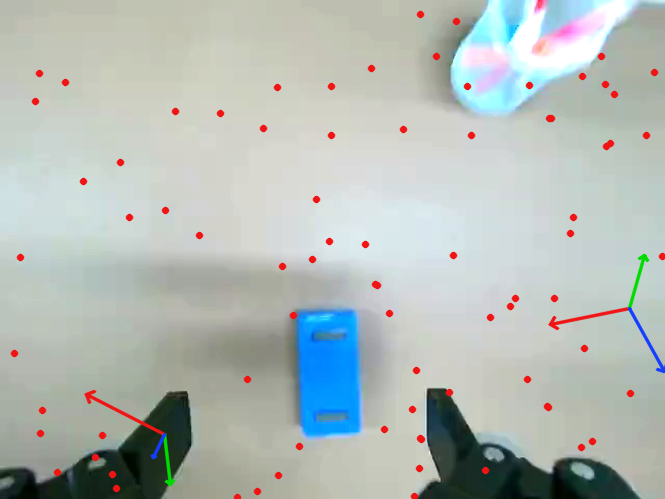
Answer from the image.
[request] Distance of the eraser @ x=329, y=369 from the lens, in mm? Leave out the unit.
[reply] 352
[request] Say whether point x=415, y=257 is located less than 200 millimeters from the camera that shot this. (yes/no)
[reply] no
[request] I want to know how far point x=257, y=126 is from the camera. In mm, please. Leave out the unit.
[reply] 384
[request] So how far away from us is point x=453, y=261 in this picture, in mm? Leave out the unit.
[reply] 387
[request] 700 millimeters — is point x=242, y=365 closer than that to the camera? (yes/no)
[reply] yes
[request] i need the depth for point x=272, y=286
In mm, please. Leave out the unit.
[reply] 383
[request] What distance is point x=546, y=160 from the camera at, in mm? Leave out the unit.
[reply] 389
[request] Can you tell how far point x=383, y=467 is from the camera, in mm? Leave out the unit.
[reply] 384
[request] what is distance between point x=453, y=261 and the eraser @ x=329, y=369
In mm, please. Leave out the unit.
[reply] 155
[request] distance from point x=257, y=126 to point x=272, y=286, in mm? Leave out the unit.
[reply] 154
